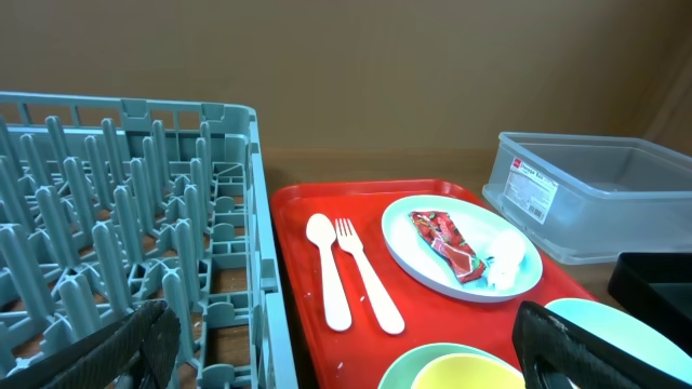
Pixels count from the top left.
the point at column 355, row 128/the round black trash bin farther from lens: Not visible
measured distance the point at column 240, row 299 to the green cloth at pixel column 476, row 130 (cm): No green cloth visible
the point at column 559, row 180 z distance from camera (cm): 41
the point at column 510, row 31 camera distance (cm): 62
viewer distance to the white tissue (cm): 40
